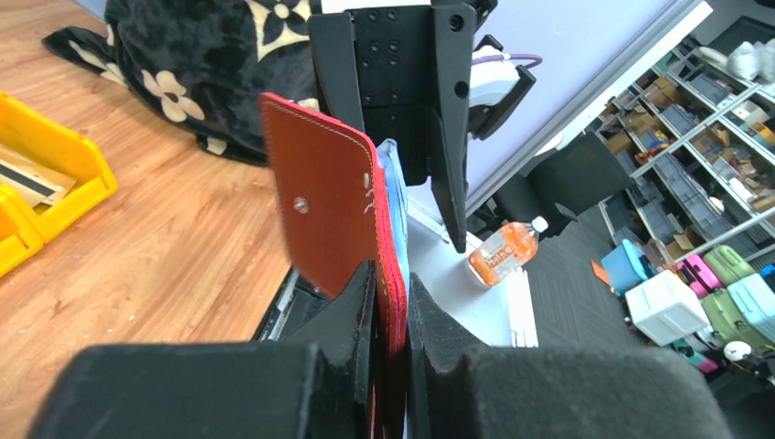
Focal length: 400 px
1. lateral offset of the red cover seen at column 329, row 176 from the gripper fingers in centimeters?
3 cm to the left
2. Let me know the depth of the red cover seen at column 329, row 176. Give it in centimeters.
16 cm
